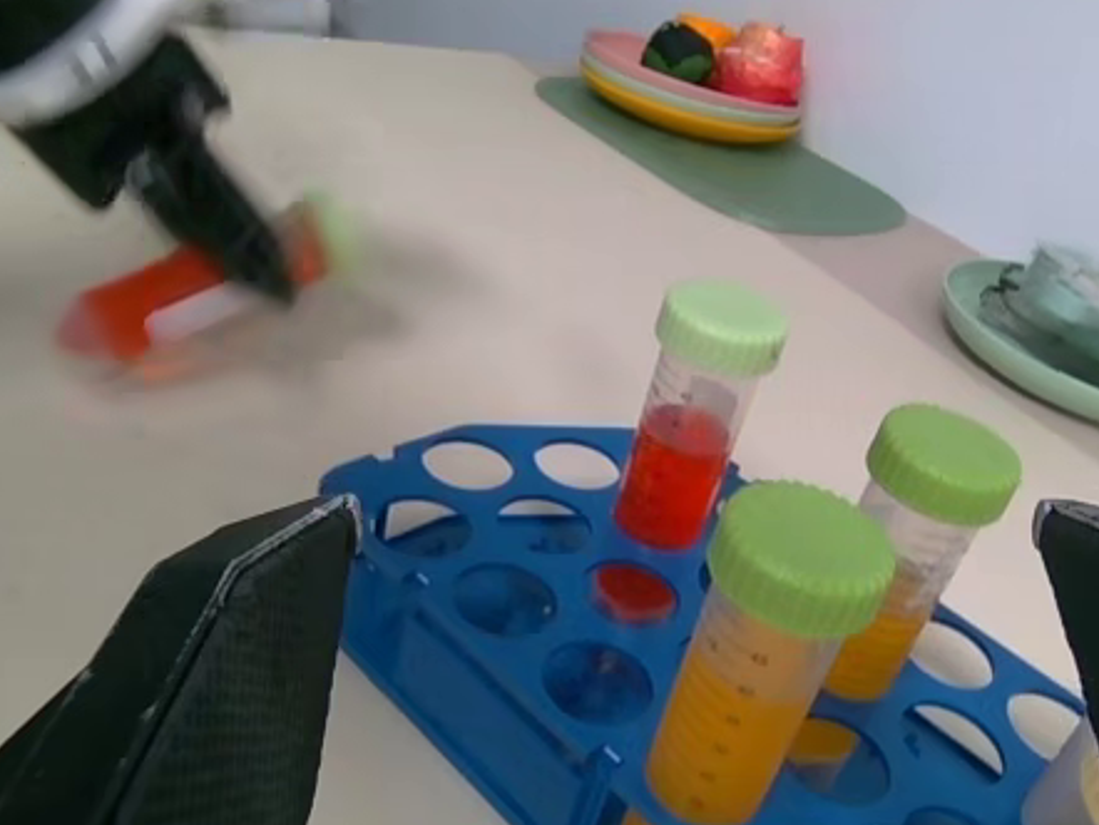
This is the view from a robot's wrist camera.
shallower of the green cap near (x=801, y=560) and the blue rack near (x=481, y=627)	green cap
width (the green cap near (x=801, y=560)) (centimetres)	3
